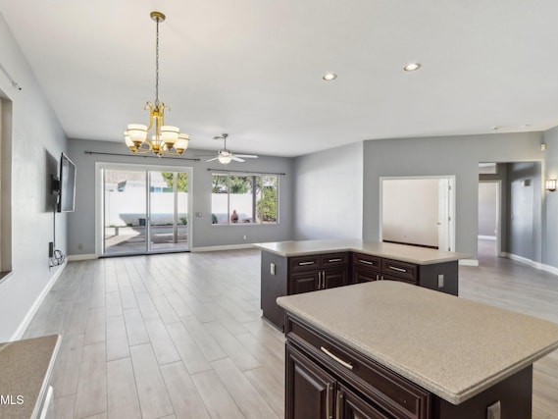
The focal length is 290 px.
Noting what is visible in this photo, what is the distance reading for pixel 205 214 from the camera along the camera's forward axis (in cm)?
842

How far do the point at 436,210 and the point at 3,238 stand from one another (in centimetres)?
1056

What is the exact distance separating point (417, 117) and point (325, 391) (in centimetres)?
523

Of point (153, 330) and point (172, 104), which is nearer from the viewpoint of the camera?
point (153, 330)

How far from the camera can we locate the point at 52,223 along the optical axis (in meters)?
4.65

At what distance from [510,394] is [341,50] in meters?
2.95

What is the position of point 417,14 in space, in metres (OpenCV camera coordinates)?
(1.11, -1.58, 2.43)

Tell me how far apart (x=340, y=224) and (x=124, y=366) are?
6.41m

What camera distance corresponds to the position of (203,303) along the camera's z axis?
13.2 ft

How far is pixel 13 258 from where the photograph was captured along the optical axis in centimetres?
263

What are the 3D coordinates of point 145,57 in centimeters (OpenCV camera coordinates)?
(-141, -161, 306)

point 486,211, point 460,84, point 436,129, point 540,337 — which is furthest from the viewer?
point 486,211

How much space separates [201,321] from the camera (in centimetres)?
342

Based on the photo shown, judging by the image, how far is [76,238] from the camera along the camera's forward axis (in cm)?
683

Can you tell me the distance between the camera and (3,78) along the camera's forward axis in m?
2.38

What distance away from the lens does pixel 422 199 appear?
33.4 feet

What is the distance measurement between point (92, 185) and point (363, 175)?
660cm

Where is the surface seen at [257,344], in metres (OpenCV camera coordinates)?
(-0.22, 1.33, 2.89)

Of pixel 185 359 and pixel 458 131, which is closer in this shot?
pixel 185 359

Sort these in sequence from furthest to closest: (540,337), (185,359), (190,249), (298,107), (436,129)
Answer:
(190,249) > (436,129) > (298,107) > (185,359) > (540,337)

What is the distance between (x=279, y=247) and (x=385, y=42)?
2324mm

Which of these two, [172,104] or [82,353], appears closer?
[82,353]

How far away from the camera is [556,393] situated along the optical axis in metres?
2.26
